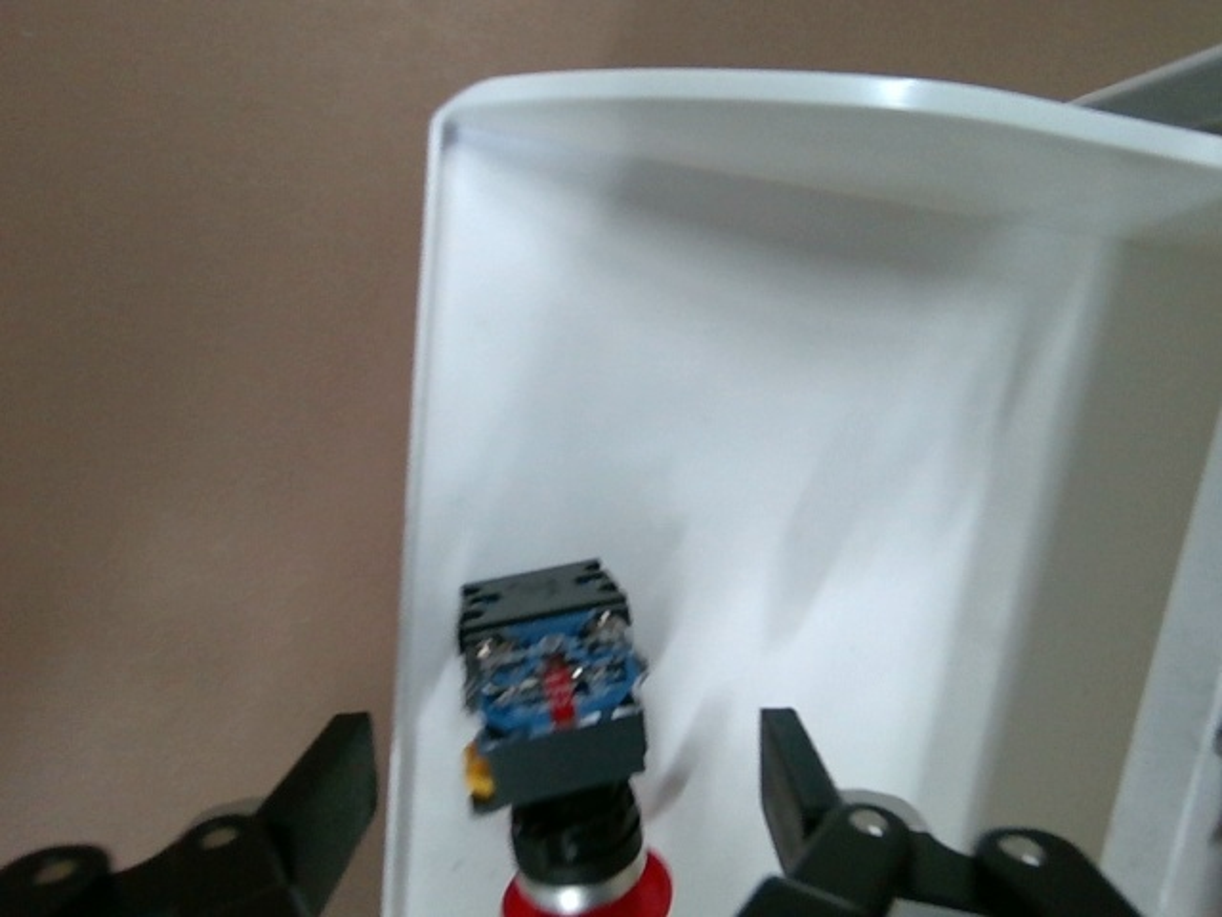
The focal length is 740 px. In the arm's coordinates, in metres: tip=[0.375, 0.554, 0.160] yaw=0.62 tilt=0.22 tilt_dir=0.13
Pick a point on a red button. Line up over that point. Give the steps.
Red button: at (558, 713)
Spot straight below the gripper: (566, 730)
Gap right in the picture ≈ -0.004 m
Gap up in the picture ≈ 0.015 m
Picture right, in the arm's axes = (cos(yaw), sin(yaw)) = (cos(0.62), sin(0.62)) = (0.814, 0.581)
Picture up, in the arm's axes = (-sin(yaw), cos(yaw)) = (-0.581, 0.814)
Move = gap right · picture right + gap up · picture up = -0.004 · (0.814, 0.581) + 0.015 · (-0.581, 0.814) = (-0.012, 0.010) m
Target = tip + move = (0.375, 0.554) + (-0.012, 0.010) = (0.363, 0.564) m
Distance to move = √((-0.012)² + 0.010²) = 0.016 m
Lined up before moving (within 0.02 m)? 0.016 < 0.02, so yes
